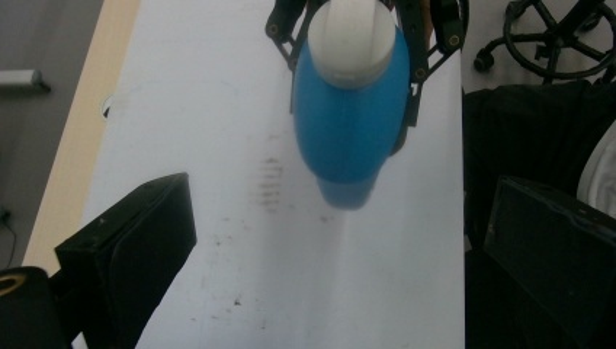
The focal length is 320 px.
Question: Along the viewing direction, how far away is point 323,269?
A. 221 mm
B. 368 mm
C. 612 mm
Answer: B

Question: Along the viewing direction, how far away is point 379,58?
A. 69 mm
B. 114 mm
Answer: B

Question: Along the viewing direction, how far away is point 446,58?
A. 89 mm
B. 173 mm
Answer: B

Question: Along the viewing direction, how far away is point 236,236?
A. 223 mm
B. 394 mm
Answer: B

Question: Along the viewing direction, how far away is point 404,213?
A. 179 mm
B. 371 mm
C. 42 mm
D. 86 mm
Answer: B

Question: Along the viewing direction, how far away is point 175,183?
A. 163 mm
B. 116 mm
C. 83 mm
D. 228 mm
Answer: C

